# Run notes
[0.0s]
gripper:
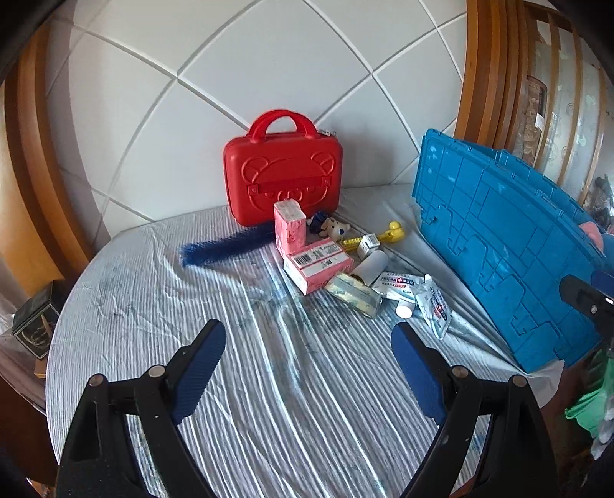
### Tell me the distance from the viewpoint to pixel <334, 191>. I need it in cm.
58.8 cm

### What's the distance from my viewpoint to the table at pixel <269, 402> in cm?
29.4 cm

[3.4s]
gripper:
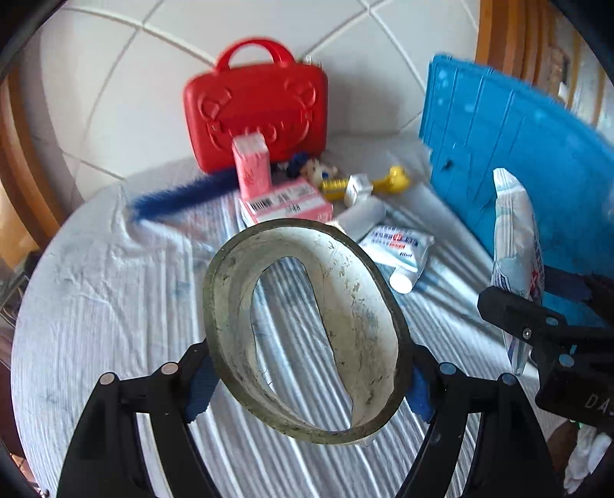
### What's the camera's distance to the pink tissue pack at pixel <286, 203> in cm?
32.7 cm

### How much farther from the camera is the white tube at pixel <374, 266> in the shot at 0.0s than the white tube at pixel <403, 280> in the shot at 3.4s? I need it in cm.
19.2 cm

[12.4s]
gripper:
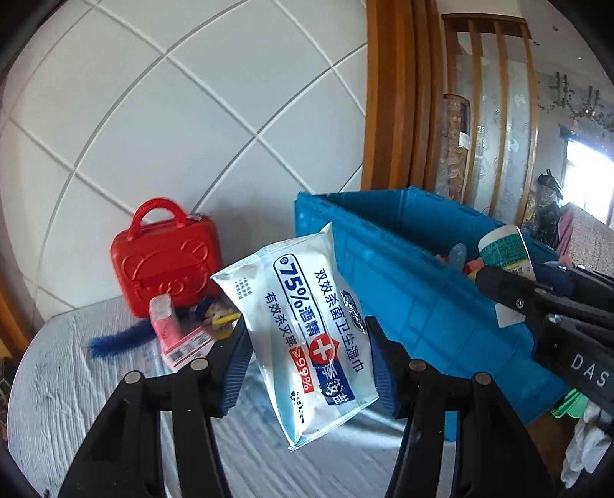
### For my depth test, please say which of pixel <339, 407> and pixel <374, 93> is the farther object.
pixel <374, 93>

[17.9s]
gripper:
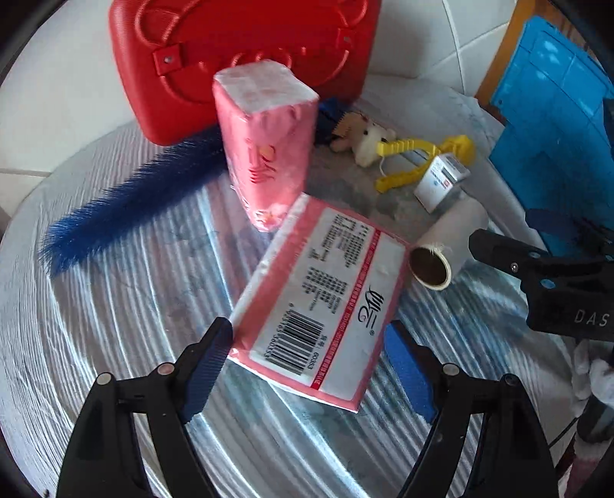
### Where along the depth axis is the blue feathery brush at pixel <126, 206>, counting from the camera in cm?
18.4 cm

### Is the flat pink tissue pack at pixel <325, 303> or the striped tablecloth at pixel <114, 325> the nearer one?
the flat pink tissue pack

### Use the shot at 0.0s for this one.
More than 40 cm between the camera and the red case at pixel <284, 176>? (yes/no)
yes

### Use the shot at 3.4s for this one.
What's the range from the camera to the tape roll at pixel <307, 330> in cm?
26.0 cm

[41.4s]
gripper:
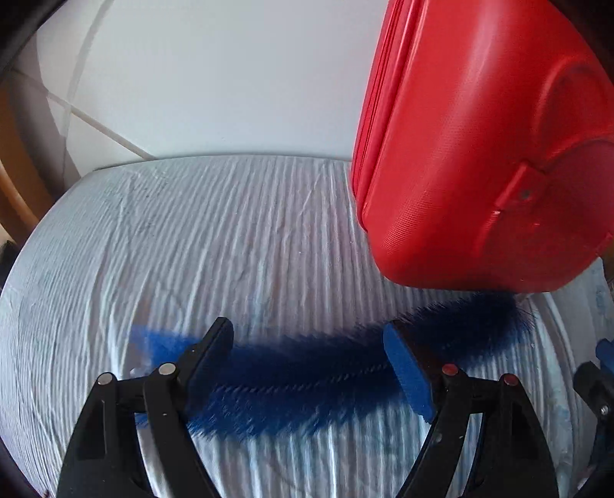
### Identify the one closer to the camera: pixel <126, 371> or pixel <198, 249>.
pixel <126, 371>

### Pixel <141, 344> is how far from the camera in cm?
13.9 cm

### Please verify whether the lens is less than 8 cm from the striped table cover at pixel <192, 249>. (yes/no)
no

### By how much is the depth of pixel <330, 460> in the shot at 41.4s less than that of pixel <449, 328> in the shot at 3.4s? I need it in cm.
14.6 cm

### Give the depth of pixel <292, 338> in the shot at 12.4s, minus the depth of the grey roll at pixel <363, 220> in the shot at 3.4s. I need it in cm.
-22.2 cm

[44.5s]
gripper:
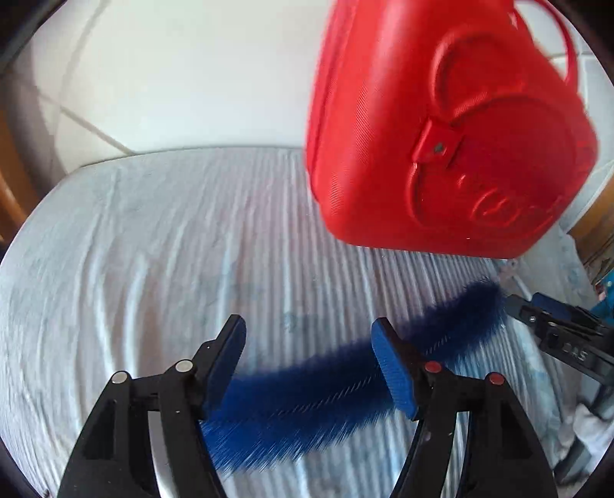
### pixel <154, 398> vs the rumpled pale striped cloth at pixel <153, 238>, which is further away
the rumpled pale striped cloth at pixel <153, 238>

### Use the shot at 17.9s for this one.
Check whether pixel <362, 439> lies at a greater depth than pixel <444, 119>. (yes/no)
no

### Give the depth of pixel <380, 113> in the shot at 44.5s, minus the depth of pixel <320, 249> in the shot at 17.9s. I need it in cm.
-5.1 cm

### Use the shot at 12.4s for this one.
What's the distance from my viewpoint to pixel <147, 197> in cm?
54.9 cm

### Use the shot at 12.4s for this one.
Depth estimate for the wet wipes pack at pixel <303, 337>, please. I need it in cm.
10.5 cm

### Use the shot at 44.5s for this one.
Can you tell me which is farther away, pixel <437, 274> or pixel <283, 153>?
pixel <283, 153>

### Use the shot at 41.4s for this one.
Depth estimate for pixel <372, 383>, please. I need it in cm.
13.9 cm

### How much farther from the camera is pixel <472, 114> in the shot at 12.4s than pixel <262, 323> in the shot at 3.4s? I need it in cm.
76.0 cm

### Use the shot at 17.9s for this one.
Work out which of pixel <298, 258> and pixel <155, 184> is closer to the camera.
pixel <298, 258>

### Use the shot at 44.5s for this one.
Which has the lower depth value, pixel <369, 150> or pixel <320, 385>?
pixel <369, 150>

